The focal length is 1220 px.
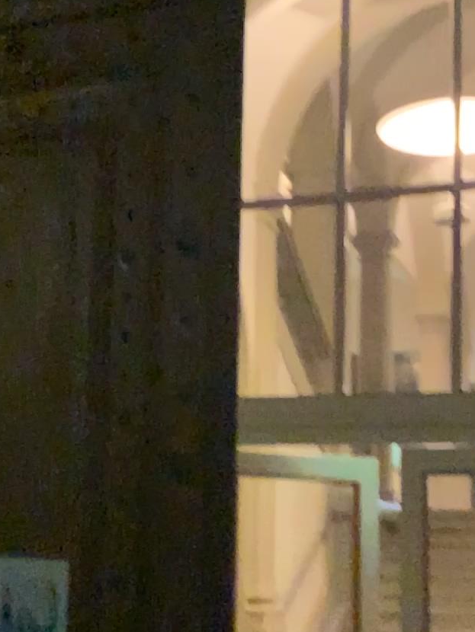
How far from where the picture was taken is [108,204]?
125 inches

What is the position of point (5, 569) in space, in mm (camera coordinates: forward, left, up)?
(3080, 593, -652)

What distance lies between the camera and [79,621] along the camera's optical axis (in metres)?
2.98

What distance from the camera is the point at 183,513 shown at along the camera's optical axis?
2935mm

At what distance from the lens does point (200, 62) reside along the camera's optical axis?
315 cm

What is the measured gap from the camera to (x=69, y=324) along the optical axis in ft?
10.4

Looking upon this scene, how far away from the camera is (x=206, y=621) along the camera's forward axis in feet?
9.42

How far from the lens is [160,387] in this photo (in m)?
3.02

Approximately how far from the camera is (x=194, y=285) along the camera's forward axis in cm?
305

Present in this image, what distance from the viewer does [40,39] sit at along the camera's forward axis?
10.8ft
